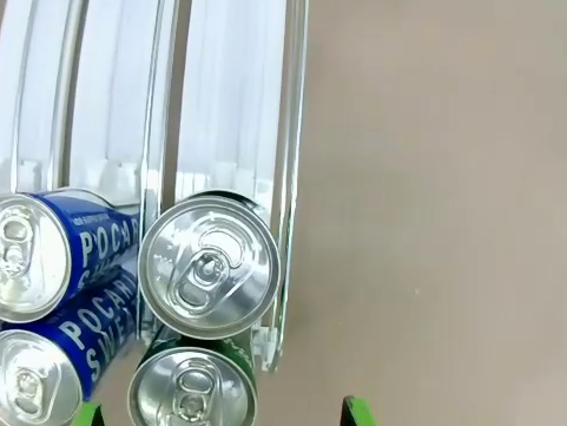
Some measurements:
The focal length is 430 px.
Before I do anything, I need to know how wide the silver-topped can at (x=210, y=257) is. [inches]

2.0

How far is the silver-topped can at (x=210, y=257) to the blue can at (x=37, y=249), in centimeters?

6.7

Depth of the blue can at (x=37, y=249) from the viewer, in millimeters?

153

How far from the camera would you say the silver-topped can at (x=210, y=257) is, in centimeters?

15.1

